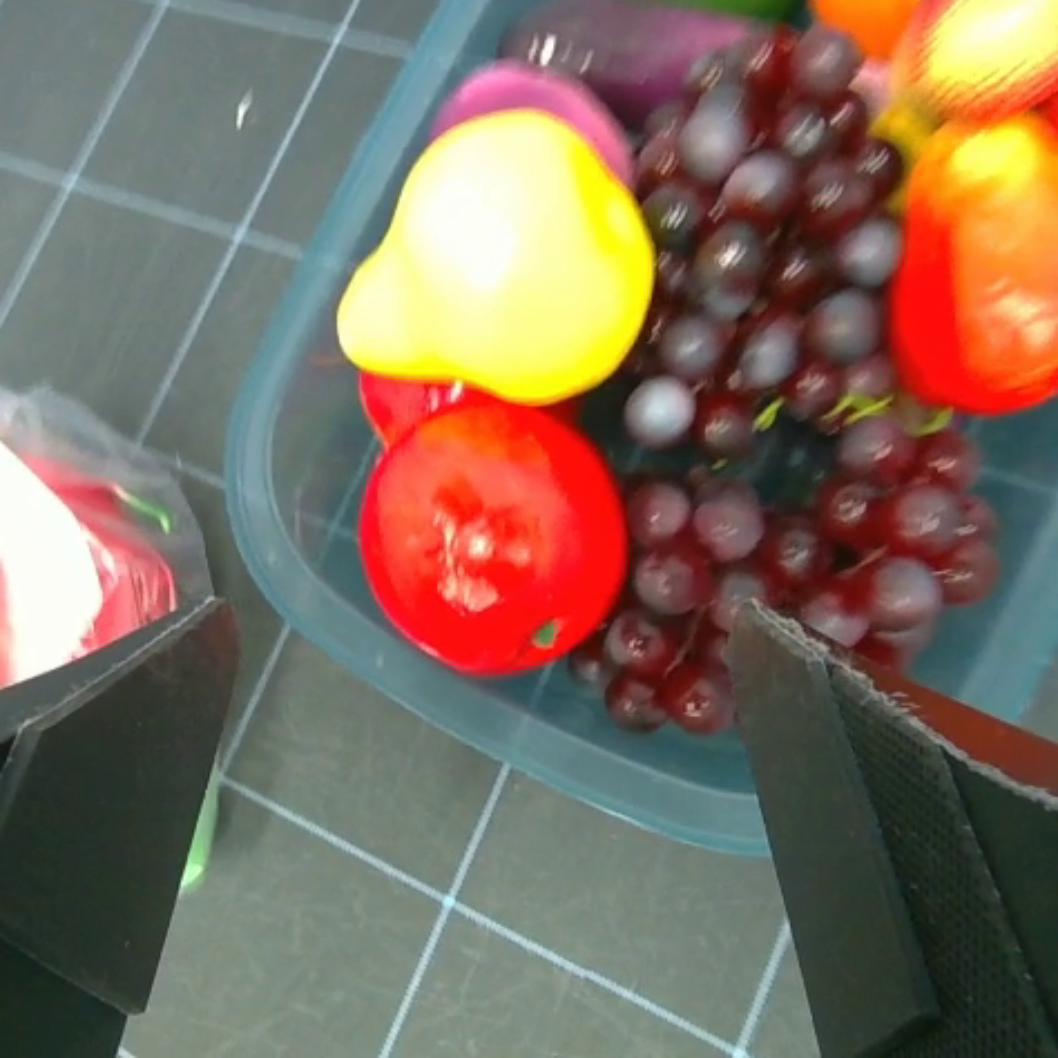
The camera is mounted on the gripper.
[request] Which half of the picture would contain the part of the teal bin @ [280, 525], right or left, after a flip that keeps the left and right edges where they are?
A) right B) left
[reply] B) left
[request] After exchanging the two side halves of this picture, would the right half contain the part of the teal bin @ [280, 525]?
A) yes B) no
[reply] A) yes
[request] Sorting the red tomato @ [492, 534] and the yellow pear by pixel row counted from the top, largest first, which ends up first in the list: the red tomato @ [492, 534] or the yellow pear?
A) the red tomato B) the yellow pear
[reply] A) the red tomato
